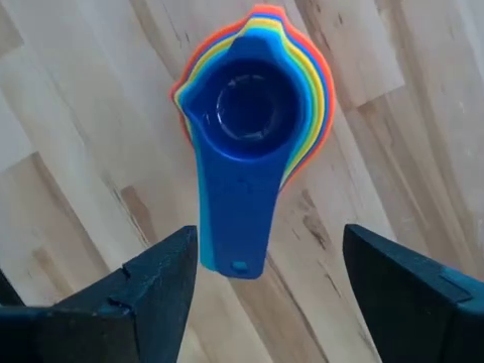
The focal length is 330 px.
Q: Tell me if the innermost blue cup at (x=244, y=105) would slide into a 2.7 cm opening without touching the sides.
A: No.
